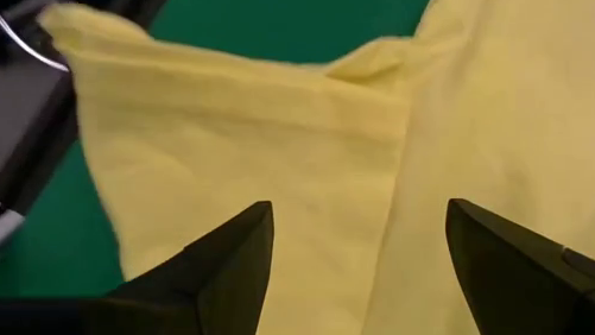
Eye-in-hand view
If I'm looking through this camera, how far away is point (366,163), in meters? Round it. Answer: 0.17
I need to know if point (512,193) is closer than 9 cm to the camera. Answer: no
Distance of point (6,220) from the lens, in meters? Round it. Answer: 0.17
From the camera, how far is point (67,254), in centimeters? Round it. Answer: 17
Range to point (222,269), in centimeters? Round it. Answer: 7
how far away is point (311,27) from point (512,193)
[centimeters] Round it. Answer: 12
